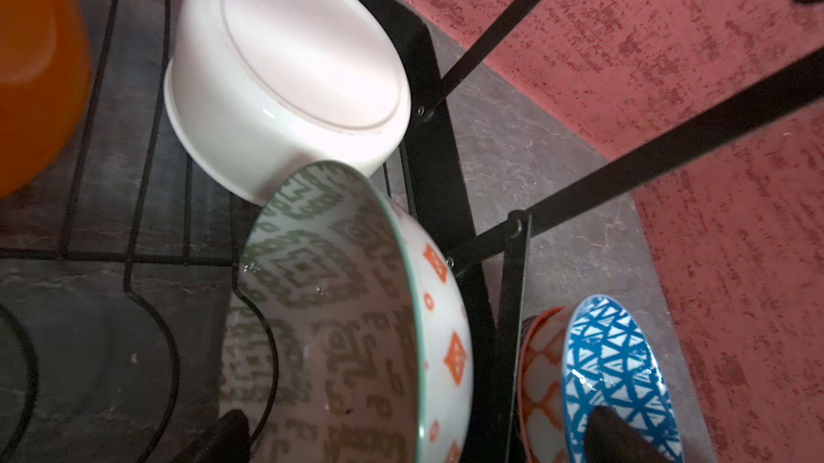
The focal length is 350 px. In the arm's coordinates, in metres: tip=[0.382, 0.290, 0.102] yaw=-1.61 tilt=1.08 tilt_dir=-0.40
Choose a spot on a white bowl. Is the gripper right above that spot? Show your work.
White bowl: at (287, 85)
Spot straight below the gripper: (409, 429)
Gap right in the image ≈ -0.047 m
Gap up in the image ≈ 0.108 m
Image right, in the arm's axes = (cos(yaw), sin(yaw)) = (cos(-1.61), sin(-1.61)) = (-0.039, -0.999)
Image up, in the arm's axes = (-sin(yaw), cos(yaw)) = (0.999, -0.039)
Move = gap right × image right + gap up × image up = -0.047 × (-0.039, -0.999) + 0.108 × (0.999, -0.039) = (0.110, 0.043) m
Goal = tip + move = (0.382, 0.290) + (0.110, 0.043) = (0.492, 0.333) m
Distance to move = √(0.110² + 0.043²) = 0.118 m
Lined up (within 0.02 m)? 0.118 ≥ 0.02, so no
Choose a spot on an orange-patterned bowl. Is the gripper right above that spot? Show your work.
Orange-patterned bowl: at (540, 365)
Spot straight below the gripper: (409, 429)
Gap right in the image ≈ 0.079 m
Gap up in the image ≈ 0.024 m
Image right, in the arm's axes = (cos(yaw), sin(yaw)) = (cos(-1.61), sin(-1.61)) = (-0.039, -0.999)
Image up, in the arm's axes = (-sin(yaw), cos(yaw)) = (0.999, -0.039)
Move = gap right × image right + gap up × image up = 0.079 × (-0.039, -0.999) + 0.024 × (0.999, -0.039) = (0.021, -0.080) m
Goal = tip + move = (0.382, 0.290) + (0.021, -0.080) = (0.403, 0.210) m
Distance to move = √(0.021² + (-0.080)²) = 0.083 m
Lined up (within 0.02 m)? 0.083 ≥ 0.02, so no
